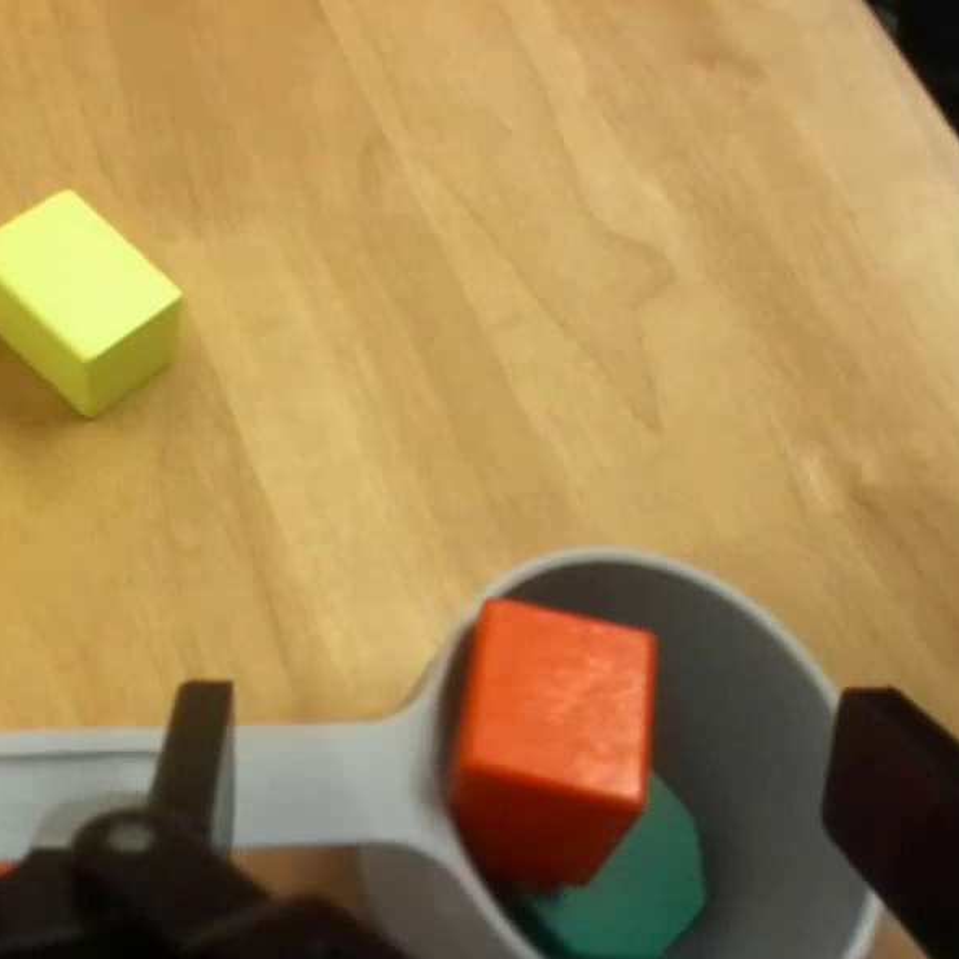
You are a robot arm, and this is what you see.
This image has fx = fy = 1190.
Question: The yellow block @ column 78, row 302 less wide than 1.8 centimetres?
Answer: Nope.

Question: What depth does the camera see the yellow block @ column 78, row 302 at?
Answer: About 23.9 centimetres.

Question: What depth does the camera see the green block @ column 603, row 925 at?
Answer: About 20.1 centimetres.

